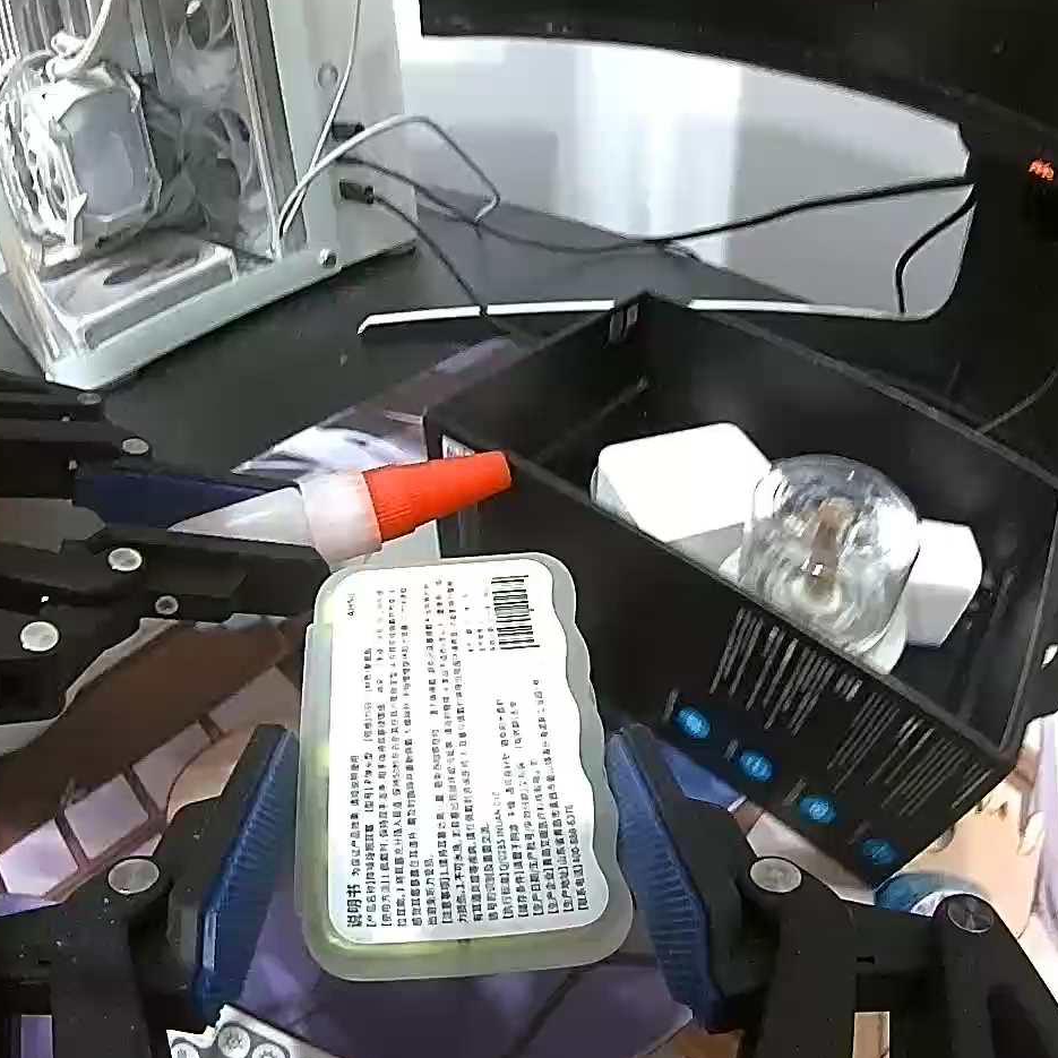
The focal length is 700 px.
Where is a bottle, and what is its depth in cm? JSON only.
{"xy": [341, 515], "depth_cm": 15.8}
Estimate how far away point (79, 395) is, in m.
0.17
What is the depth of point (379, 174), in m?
0.41
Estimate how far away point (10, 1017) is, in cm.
6.1
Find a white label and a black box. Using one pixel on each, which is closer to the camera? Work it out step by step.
White label: pixel (461, 816), depth ≈ 10.4 cm
Black box: pixel (862, 759), depth ≈ 13.4 cm
Compare the depths: 10.4 < 13.4
Closer to the camera: white label
